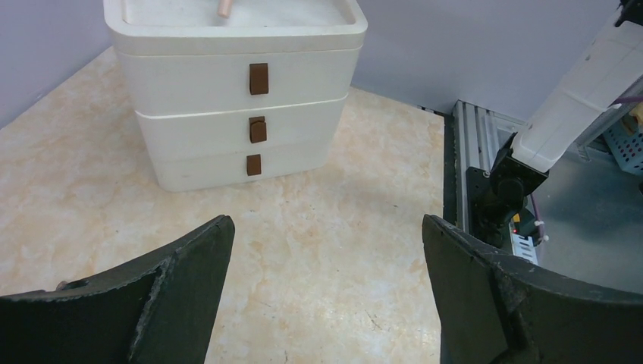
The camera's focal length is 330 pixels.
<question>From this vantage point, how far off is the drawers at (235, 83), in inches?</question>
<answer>The camera is 14.4 in from the drawers at (235, 83).</answer>
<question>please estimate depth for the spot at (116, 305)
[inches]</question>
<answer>About 2.7 in.</answer>
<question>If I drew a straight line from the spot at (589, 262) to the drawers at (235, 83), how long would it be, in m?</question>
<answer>roughly 0.645 m</answer>
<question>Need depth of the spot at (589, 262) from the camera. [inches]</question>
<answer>22.2 in or so.</answer>
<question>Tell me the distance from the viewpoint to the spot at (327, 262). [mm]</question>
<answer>About 472 mm from the camera.</answer>
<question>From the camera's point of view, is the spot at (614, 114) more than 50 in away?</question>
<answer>no</answer>
